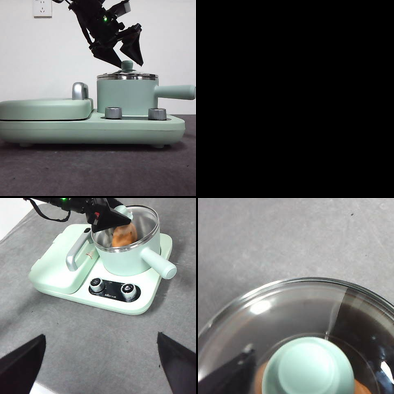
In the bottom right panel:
[INFO] wrist-cam vertical offset from the tool axis to the knob @ (x=306, y=379): Down by 0.1 cm
[INFO] L/R offset from the gripper to the knob @ (x=306, y=379): Left by 0.8 cm
[INFO] camera-to-knob @ (x=306, y=379) distance: 10.7 cm
